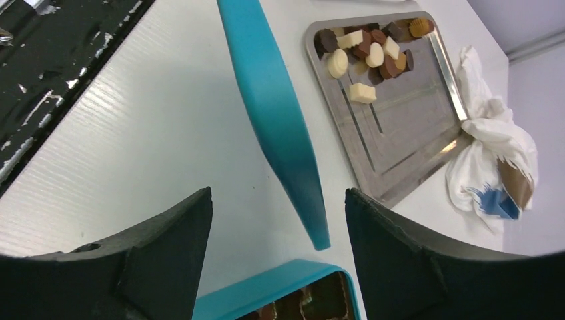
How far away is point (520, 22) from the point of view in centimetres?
69.5

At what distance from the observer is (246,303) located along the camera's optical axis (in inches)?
8.31

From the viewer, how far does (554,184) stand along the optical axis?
0.562 m

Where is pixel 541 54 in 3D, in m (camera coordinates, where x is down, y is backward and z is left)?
(-0.265, -0.710, -0.646)

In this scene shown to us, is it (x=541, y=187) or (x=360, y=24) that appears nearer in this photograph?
(x=360, y=24)

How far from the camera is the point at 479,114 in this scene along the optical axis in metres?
0.549

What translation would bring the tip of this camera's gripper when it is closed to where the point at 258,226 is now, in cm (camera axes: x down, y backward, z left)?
(4.7, -13.1, 2.1)

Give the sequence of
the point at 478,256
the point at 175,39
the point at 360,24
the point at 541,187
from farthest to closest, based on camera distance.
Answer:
the point at 541,187, the point at 360,24, the point at 175,39, the point at 478,256

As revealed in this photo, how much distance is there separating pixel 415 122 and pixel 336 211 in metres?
0.228

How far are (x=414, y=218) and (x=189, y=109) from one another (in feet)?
1.124

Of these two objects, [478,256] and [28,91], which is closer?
[478,256]

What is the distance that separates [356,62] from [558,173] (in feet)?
1.636

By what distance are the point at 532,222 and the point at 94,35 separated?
2.476 ft

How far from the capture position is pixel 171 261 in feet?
0.301

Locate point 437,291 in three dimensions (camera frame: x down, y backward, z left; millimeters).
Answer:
(27, -60, -33)

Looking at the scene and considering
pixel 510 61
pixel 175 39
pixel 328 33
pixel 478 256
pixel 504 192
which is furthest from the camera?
pixel 510 61

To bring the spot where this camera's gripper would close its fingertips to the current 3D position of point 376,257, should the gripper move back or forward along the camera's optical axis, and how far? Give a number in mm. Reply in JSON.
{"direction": "back", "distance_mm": 52}

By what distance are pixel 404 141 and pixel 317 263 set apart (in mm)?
252

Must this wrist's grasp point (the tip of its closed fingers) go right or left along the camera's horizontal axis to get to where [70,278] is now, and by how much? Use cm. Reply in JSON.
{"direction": "left", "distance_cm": 3.4}

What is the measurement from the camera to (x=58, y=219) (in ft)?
0.652

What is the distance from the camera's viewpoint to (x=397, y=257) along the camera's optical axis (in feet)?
0.265

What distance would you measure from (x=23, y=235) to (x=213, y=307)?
136 millimetres

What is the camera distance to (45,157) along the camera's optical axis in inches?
7.89

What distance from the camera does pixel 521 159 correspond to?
455mm

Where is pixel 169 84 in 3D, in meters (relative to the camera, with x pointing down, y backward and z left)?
(-0.068, -0.256, 0.099)

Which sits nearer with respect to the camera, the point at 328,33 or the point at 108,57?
the point at 108,57

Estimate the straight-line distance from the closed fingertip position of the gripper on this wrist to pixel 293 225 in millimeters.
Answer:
162
